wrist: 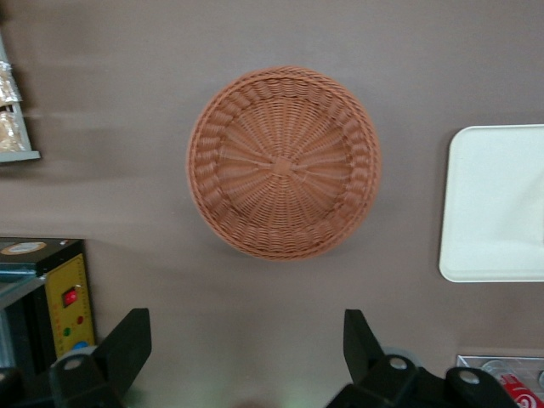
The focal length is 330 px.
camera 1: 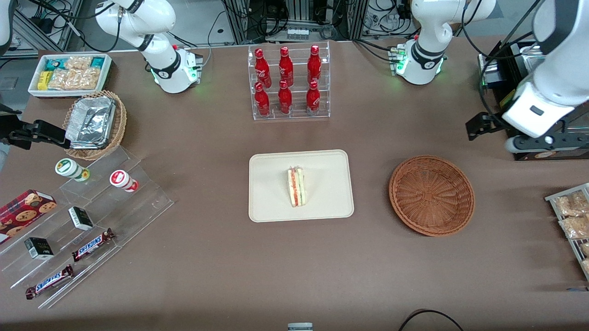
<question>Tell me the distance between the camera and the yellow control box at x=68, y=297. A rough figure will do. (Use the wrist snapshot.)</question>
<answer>Close to 0.55 m.</answer>
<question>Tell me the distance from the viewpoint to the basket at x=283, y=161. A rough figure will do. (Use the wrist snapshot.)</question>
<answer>About 0.53 m.</answer>
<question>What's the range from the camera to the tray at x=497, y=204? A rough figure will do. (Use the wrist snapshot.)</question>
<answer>I'd say 0.55 m.</answer>
